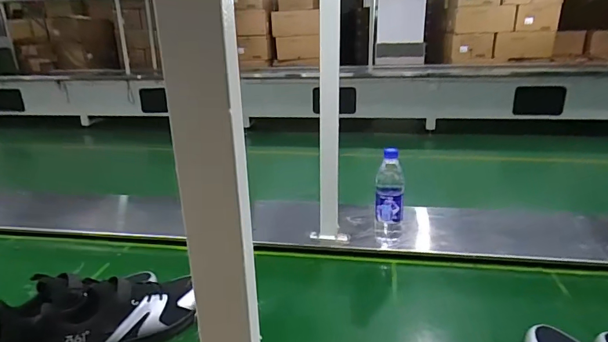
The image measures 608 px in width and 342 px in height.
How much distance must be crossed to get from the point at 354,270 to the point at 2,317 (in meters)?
0.667

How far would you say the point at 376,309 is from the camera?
78.7cm

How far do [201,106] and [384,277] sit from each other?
76.3 cm

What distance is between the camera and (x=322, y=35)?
839mm

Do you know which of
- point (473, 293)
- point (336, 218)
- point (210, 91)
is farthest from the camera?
point (336, 218)

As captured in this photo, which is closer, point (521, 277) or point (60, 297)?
point (60, 297)

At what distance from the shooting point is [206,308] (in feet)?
0.932

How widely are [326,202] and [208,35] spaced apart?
774 millimetres

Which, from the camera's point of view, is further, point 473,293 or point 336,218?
point 336,218

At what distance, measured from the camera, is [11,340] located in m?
0.644

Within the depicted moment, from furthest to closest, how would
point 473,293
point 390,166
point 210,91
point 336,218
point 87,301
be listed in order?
point 336,218 > point 390,166 > point 473,293 > point 87,301 > point 210,91

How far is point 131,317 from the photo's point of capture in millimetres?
687

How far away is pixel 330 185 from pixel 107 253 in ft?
1.938

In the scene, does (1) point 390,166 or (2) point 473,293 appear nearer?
(2) point 473,293

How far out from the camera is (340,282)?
34.82 inches

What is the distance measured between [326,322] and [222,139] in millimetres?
584

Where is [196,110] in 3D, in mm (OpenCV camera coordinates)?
(-63, -35, 238)

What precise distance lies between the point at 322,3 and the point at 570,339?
2.394ft

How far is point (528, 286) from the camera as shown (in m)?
0.840

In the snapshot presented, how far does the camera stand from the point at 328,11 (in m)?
0.824

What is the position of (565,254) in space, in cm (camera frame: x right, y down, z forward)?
(62.6, 20.0, 97.3)

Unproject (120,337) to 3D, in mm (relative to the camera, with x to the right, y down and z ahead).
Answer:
(-302, 273, 669)

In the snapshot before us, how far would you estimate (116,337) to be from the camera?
66.7 cm
